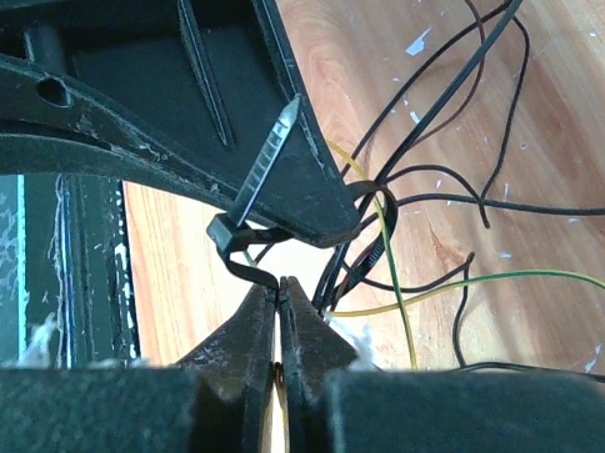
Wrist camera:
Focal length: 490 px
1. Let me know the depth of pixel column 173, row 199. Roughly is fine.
33 centimeters
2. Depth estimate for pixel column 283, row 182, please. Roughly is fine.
12 centimeters
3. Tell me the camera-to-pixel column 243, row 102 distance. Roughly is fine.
13 centimeters
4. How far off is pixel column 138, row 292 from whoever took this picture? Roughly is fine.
32 centimeters
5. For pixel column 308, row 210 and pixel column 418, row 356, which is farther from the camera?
pixel column 418, row 356
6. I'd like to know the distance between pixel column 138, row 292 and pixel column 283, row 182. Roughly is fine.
23 centimeters
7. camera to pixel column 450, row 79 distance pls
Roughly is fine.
25 centimeters
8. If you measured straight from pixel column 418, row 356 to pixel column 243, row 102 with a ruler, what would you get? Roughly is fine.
15 centimeters
